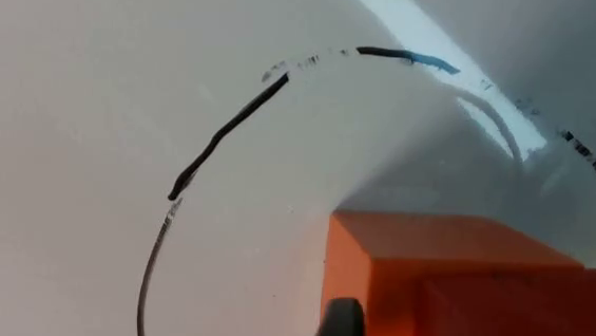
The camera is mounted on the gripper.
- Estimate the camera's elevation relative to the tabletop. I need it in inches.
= 7.1
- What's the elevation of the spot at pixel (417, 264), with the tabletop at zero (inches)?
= 2.1
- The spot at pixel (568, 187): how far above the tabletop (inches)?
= 0.0
